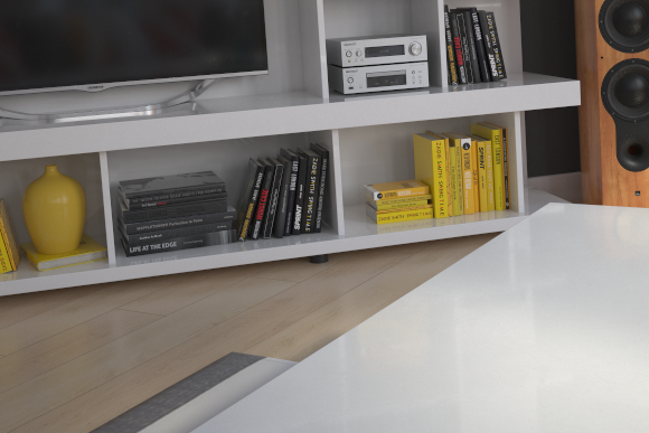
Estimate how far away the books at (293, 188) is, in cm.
318.8
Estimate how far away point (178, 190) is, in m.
3.115
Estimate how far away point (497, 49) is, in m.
3.389
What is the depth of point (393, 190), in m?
3.273
